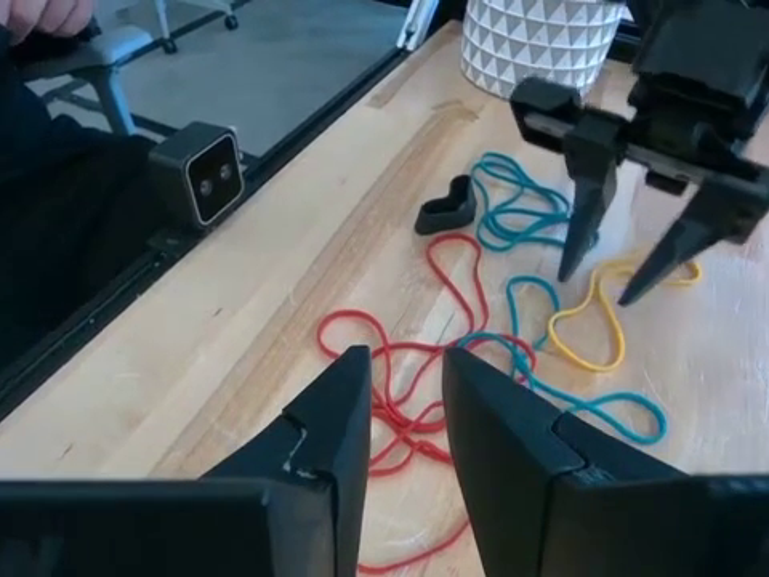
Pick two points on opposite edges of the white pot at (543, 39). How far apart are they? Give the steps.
Actual size ≈ 12.3 cm
Opposite edges: (462, 48), (607, 48)
Size in pixels = 607 - 462 = 145 px
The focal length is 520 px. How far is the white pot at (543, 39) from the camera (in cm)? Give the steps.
Depth = focal length · actual size / size in pixels = 520 · 12.3 / 145 = 44.1 cm
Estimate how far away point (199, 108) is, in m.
2.036
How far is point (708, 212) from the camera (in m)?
0.248
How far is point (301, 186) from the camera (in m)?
0.353
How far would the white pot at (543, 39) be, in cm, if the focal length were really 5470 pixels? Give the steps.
Depth = focal length · actual size / size in pixels = 5470 · 12.3 / 145 = 464.0 cm
